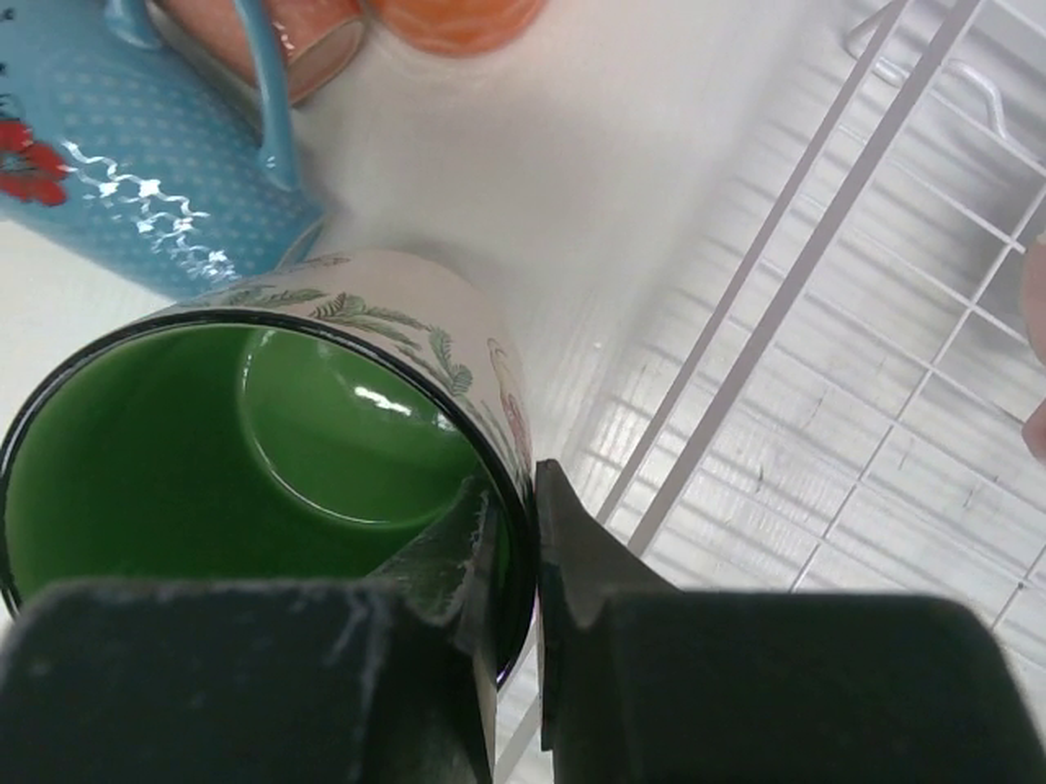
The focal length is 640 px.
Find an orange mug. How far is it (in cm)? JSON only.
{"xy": [433, 25], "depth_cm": 22.7}
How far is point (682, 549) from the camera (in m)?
0.295
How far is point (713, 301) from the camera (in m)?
0.278
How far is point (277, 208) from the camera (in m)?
0.215
